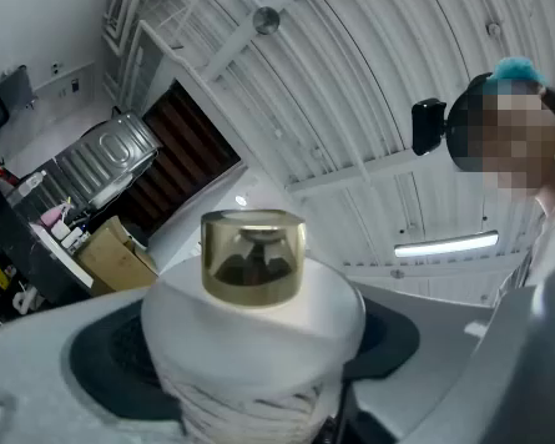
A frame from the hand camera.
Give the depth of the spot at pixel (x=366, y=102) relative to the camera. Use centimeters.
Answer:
approximately 140.5 cm
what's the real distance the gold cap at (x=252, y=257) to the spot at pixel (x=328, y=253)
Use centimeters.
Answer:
approximately 328.3 cm
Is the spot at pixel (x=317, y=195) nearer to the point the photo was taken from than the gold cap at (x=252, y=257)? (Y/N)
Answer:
N
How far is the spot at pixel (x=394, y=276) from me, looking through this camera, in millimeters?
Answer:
approximately 2537 mm
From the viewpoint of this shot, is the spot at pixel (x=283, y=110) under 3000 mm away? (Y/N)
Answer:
Y
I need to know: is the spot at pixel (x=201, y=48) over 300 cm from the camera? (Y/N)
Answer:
N
